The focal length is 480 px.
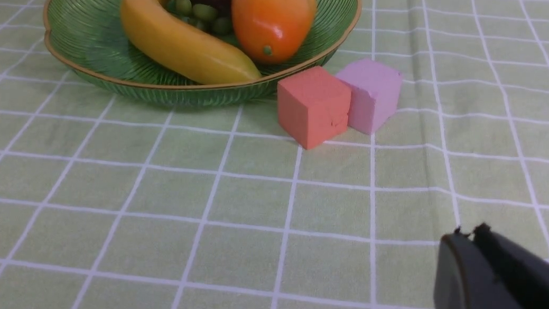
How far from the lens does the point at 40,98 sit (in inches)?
14.22

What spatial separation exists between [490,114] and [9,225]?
12.50 inches

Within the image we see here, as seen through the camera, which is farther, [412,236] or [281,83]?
[281,83]

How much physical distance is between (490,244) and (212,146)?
0.243 m

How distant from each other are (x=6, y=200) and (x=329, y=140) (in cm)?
20.3

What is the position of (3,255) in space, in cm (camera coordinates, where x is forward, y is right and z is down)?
(25.9, -14.4, 5.4)

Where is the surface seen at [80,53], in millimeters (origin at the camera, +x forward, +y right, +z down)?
(381, -153, -80)

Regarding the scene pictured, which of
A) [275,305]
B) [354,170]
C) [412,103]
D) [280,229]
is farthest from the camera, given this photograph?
[412,103]

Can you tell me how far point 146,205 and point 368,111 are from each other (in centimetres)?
15.2

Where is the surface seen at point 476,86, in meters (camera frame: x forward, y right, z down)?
(0.365, 0.154, -0.052)

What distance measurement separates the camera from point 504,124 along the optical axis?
33.1 cm

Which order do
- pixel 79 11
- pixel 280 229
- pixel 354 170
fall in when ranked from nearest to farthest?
pixel 280 229 < pixel 354 170 < pixel 79 11

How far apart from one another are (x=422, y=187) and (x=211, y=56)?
0.560 ft

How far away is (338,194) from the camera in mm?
287

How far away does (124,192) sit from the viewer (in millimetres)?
291

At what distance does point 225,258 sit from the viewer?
0.835ft

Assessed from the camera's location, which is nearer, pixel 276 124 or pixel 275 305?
pixel 275 305

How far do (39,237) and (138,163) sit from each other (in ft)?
0.234

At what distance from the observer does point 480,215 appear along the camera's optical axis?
27.3 cm

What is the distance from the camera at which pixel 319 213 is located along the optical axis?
0.276m

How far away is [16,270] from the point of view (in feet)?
0.828

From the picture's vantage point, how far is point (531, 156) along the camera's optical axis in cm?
30.7

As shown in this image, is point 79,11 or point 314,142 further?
point 79,11
